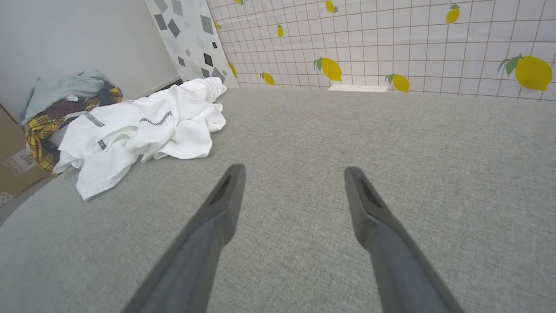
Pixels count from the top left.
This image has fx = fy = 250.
distance from camera to point (511, 67) ... 61.0 cm.
point (426, 184) depth value ... 20.2 cm.
point (203, 16) z distance from camera ... 117.9 cm.
point (398, 126) depth estimate ... 27.8 cm.
